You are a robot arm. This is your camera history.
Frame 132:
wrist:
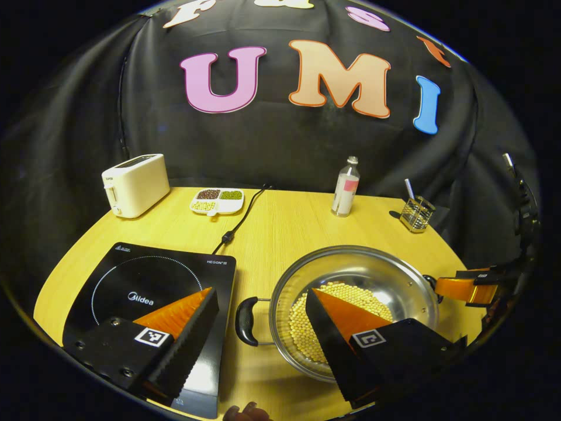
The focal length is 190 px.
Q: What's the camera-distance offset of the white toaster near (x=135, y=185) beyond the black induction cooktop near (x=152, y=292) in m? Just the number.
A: 0.219
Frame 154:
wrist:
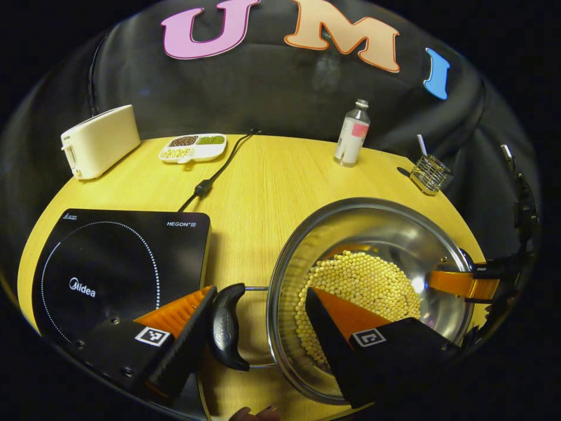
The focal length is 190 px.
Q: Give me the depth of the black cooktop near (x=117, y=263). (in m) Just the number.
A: 0.110
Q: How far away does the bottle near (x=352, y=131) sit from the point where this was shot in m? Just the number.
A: 0.353
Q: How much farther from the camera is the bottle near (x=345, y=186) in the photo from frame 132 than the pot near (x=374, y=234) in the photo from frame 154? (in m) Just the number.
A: 0.262
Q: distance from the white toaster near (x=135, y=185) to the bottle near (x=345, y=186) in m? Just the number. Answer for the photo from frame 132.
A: 0.577
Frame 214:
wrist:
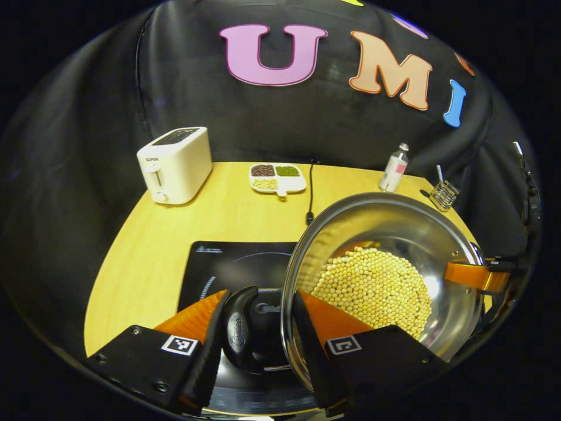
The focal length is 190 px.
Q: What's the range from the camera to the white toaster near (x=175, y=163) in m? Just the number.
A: 0.341
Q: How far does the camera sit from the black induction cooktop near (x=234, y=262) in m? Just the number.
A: 0.257
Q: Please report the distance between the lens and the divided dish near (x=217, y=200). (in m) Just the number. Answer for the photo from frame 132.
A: 0.518
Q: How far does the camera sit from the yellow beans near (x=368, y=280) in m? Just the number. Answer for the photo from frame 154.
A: 0.186
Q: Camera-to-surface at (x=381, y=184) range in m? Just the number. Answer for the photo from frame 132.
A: 0.638
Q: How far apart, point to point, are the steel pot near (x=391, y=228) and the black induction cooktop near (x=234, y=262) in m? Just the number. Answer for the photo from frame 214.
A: 0.223
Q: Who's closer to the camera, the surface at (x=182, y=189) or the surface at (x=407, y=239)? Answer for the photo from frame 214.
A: surface at (x=407, y=239)
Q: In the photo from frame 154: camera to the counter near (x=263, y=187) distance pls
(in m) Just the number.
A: 0.314
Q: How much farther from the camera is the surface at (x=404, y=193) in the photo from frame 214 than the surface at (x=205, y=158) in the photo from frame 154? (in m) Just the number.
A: 0.197
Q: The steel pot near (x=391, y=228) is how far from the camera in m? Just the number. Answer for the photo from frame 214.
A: 0.207
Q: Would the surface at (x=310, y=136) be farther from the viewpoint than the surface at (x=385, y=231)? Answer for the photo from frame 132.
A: yes
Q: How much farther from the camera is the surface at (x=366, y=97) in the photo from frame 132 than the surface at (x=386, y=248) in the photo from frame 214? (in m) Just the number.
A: 0.234
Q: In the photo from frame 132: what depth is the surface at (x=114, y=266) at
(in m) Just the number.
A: 0.198
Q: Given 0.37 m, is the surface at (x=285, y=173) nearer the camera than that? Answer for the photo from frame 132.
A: no
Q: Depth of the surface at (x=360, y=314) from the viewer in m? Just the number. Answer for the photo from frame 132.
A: 0.099
